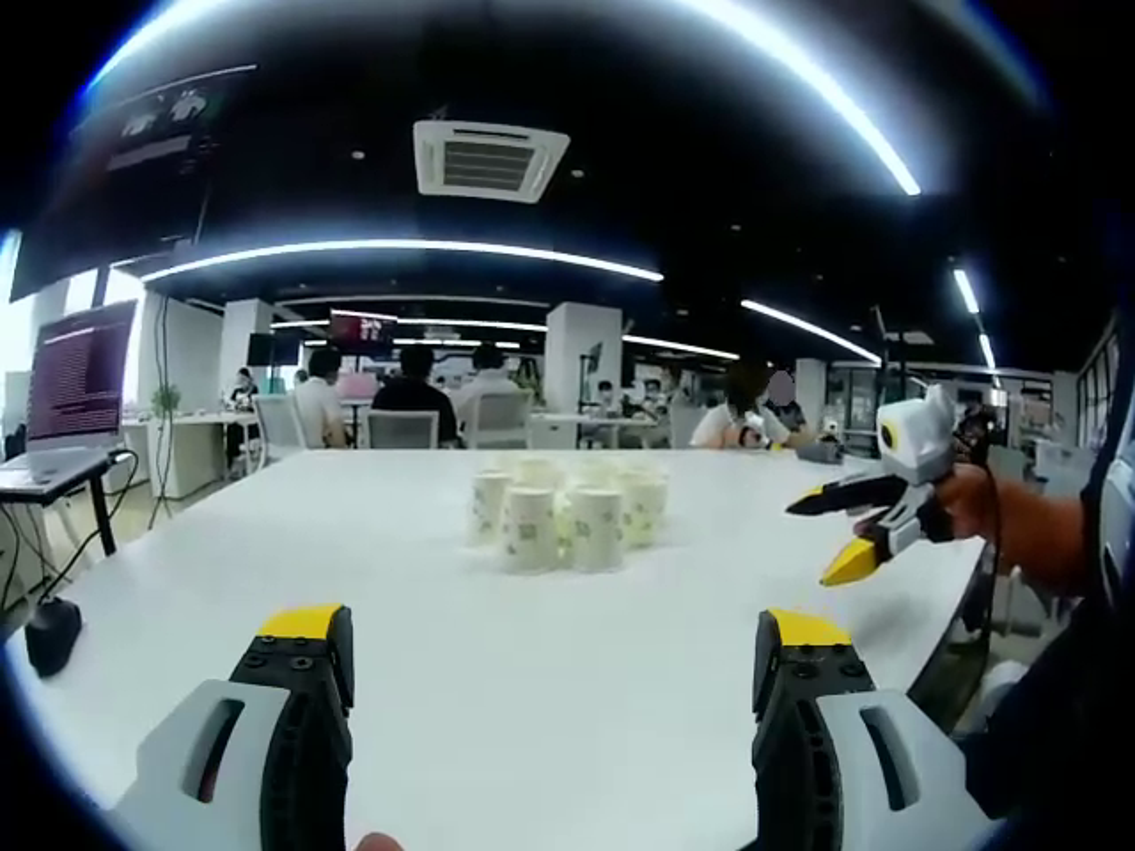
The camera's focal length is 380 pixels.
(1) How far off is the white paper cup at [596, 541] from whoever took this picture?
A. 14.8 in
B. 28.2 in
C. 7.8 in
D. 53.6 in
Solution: A.
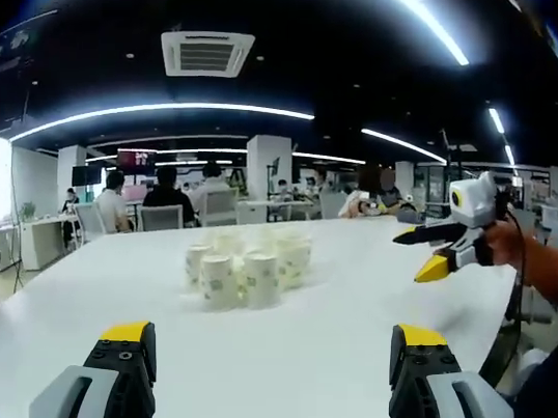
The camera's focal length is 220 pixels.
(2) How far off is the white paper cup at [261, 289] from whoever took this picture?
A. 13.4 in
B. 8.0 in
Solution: A.
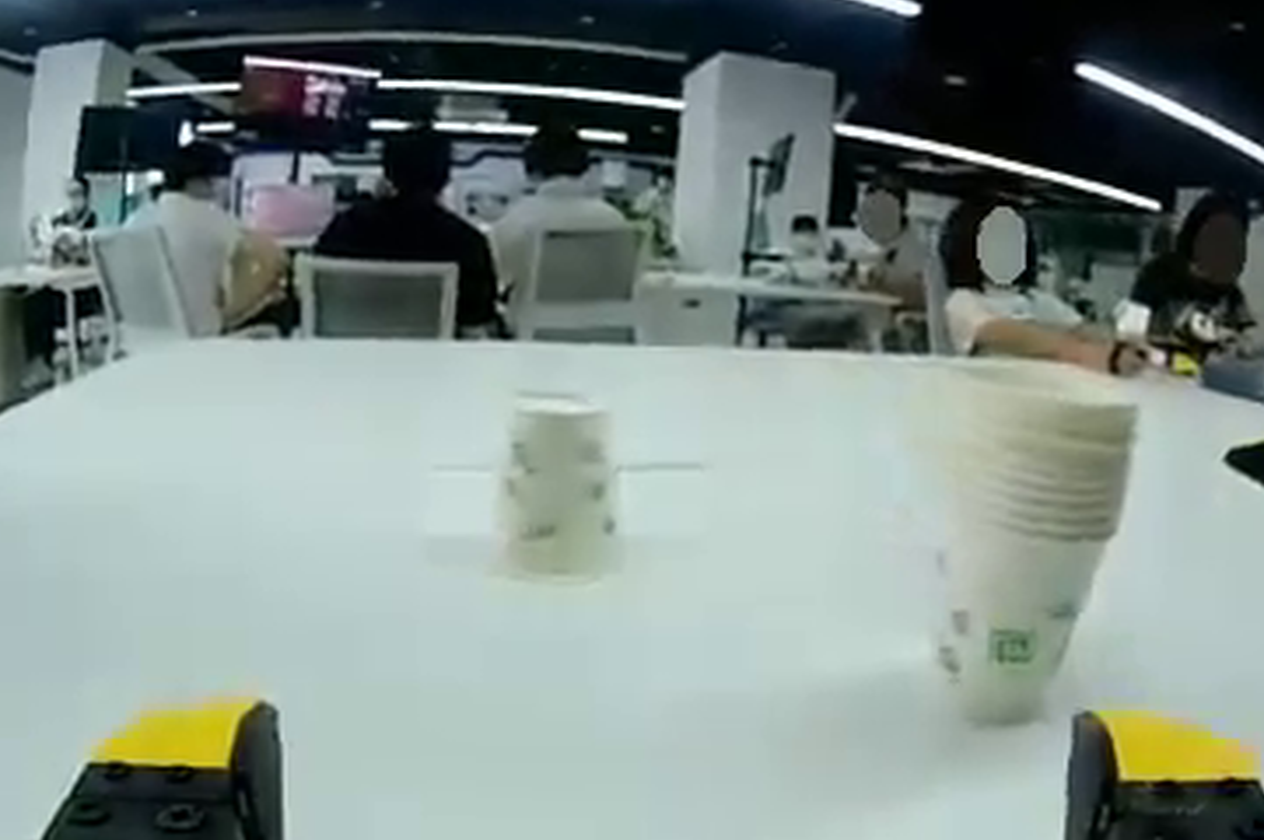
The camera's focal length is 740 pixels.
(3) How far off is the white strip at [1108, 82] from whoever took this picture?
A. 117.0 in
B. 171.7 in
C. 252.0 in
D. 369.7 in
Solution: B.
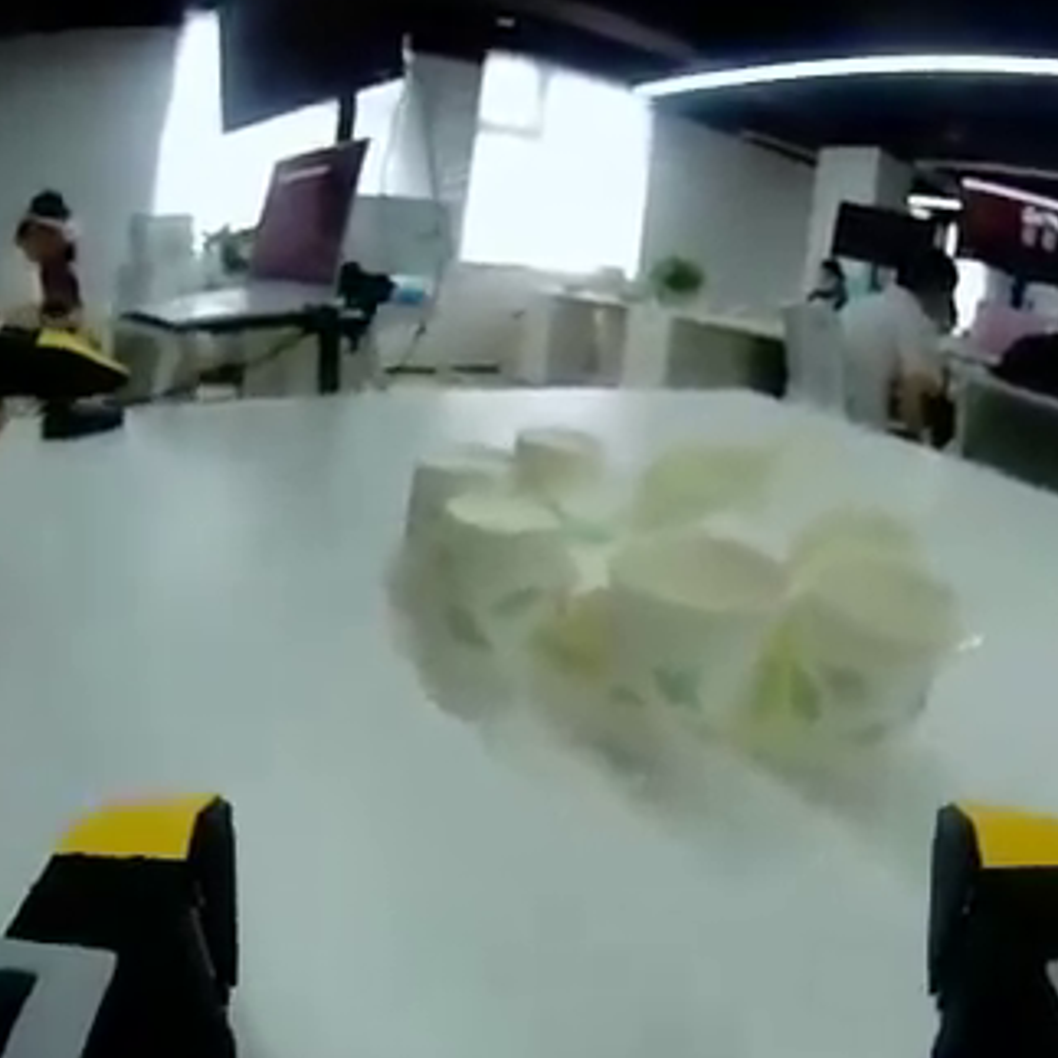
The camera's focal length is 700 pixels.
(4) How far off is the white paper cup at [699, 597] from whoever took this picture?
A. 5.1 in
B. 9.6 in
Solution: B.
